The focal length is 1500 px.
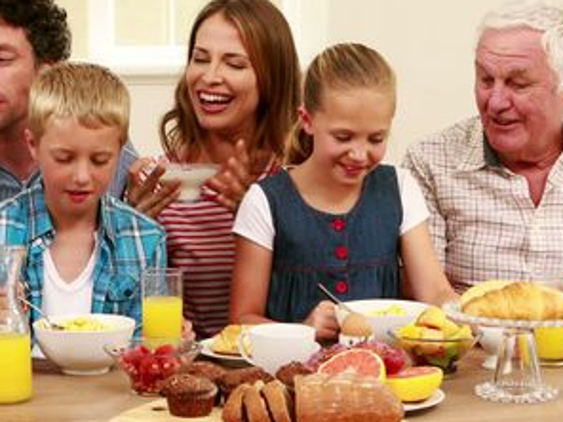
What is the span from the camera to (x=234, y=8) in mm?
2946

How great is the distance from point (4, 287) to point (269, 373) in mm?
391

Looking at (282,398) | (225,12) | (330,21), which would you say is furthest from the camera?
(330,21)

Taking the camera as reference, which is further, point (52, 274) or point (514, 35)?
point (514, 35)

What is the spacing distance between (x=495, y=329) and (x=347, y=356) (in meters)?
0.39

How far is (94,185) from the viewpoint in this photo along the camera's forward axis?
2403 mm

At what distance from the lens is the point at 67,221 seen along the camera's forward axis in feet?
8.23

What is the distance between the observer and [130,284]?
8.17 feet

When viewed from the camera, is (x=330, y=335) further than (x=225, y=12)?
No

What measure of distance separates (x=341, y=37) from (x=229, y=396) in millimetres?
2899

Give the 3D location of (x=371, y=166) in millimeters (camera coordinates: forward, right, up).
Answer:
(2605, 156, 77)

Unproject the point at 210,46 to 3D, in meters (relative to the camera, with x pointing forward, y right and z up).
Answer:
(2.92, -0.14, 0.32)

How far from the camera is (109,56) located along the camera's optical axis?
15.7 ft

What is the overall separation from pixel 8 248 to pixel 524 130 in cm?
131

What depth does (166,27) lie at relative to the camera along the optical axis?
490 cm

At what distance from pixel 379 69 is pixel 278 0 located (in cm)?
244

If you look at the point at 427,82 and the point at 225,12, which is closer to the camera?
the point at 225,12

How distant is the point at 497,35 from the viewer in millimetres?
2979

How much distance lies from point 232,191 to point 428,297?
1.42 ft

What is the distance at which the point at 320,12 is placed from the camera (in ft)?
15.7

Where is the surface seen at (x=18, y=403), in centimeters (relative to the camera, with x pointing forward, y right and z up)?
(203, -36, -26)

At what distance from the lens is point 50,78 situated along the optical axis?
247cm

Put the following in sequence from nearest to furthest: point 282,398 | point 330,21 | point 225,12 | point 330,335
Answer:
point 282,398 < point 330,335 < point 225,12 < point 330,21
